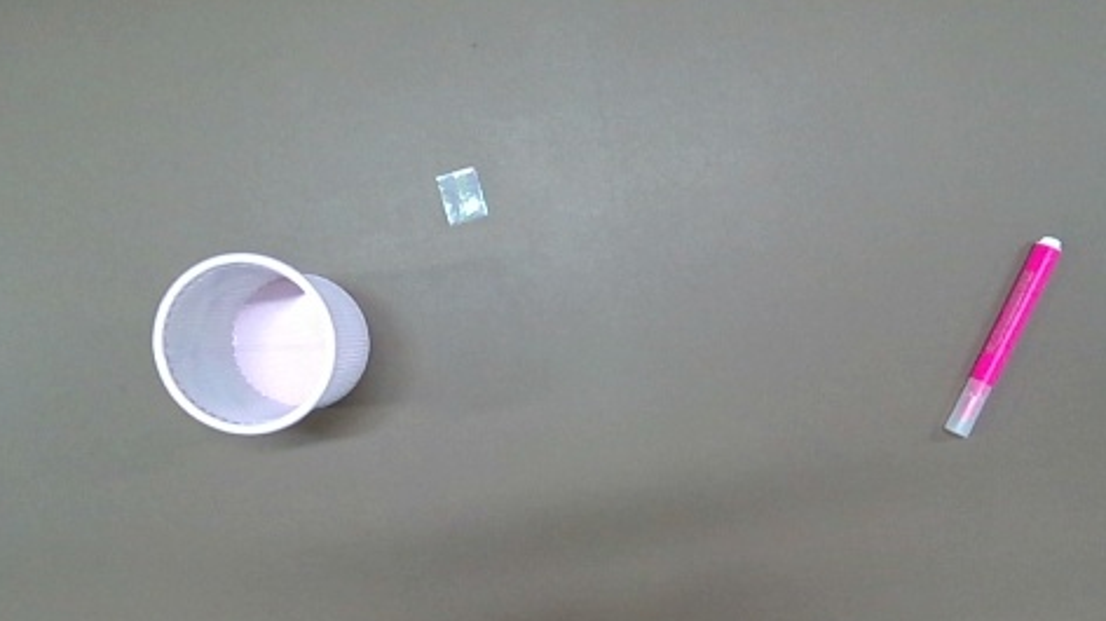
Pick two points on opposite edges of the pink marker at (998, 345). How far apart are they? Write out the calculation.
Actual size ≈ 13.3 cm
Edges: (954, 434), (1053, 237)
Apparent size = sqrt((1053 - 954)^2 + (434 - 237)^2) = 220 px
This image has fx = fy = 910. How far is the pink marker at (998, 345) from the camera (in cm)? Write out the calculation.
Distance from the camera = focal length * actual size / apparent size = 910 * 13.3 / 220 = 55.0 cm
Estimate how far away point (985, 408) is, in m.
0.569
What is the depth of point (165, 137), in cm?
52.5
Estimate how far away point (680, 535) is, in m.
0.570
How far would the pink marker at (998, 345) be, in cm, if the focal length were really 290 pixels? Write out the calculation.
Distance from the camera = focal length * actual size / apparent size = 290 * 13.3 / 220 = 17.5 cm
